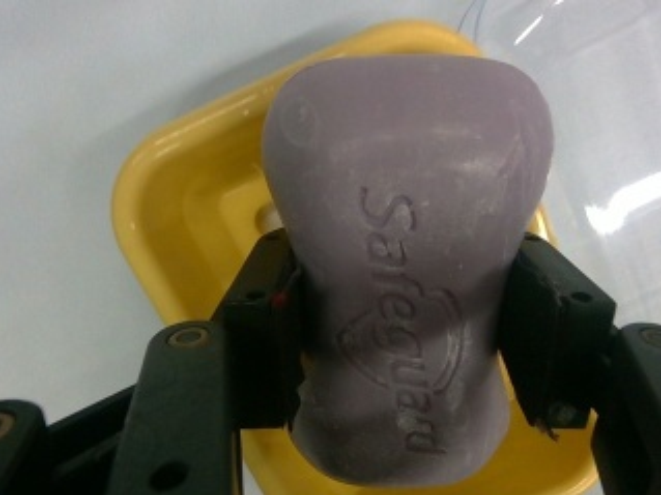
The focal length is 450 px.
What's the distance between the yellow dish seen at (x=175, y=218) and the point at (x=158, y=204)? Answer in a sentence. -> Taking depth into account, the yellow dish seen at (x=175, y=218) and the point at (x=158, y=204) are 1.4 cm apart.
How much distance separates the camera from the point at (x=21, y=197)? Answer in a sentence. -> From where the picture was taken, the point at (x=21, y=197) is about 14.0 cm away.
